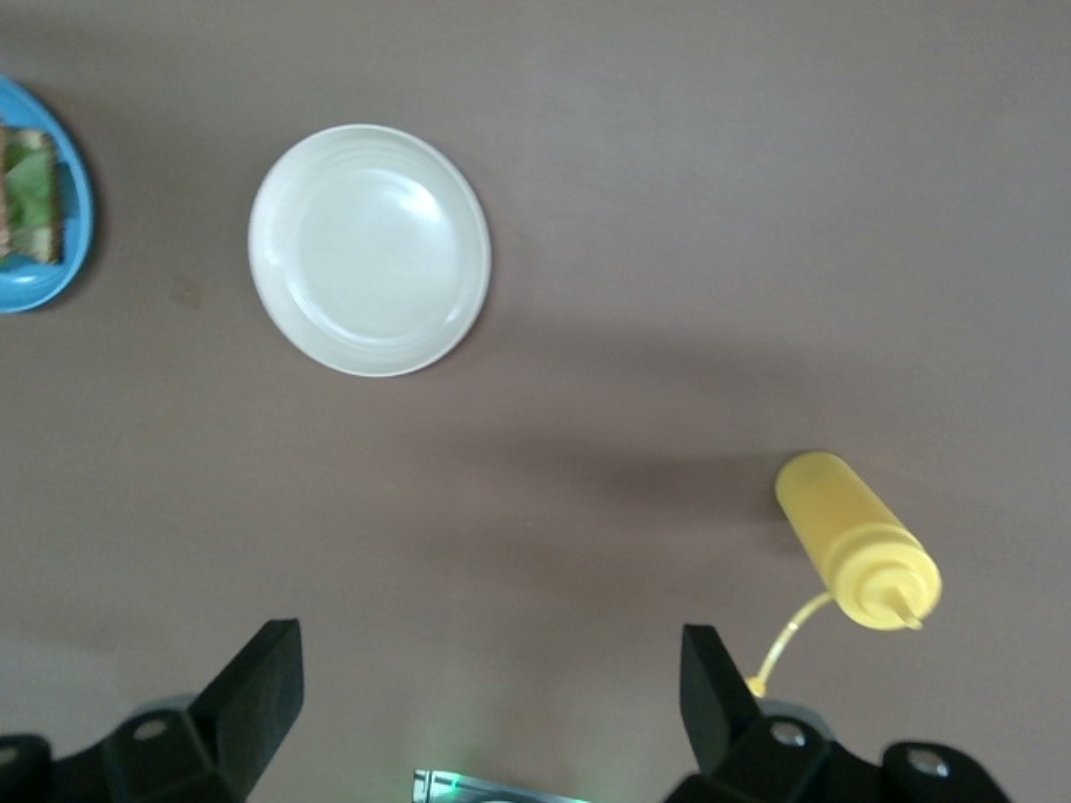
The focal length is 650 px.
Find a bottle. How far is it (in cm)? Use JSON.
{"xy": [854, 542], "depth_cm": 40.4}
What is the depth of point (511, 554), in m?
0.603
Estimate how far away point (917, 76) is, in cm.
46.1
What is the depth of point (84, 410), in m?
0.616
